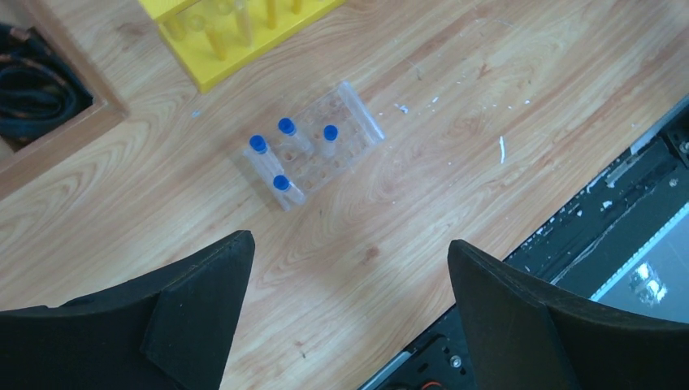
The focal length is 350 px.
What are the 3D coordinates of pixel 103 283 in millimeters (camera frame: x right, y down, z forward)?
(-255, 87, 357)

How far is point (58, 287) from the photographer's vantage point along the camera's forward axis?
0.350 metres

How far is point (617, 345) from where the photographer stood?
0.176 feet

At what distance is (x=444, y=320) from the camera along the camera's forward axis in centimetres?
42.4

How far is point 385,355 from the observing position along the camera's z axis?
413 millimetres

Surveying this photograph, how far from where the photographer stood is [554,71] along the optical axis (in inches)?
17.81

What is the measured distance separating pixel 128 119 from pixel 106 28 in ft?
0.313

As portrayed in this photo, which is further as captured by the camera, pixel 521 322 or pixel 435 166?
pixel 435 166

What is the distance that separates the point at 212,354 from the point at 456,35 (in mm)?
440

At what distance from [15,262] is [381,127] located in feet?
1.314

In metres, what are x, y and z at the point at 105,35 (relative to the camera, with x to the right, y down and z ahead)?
(-0.253, -0.168, 0.356)

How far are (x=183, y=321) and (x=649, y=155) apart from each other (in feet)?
1.998

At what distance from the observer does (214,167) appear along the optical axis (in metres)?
0.377

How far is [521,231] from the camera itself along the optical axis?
17.49 inches

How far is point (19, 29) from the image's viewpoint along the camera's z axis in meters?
0.274

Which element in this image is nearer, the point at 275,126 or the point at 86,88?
the point at 86,88

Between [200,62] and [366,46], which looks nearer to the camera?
[200,62]

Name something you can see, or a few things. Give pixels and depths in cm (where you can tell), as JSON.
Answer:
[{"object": "wooden compartment tray", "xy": [49, 97], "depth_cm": 30.5}, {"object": "yellow tube rack", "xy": [236, 32], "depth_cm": 36.8}, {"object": "clear plastic tube rack", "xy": [316, 150]}]
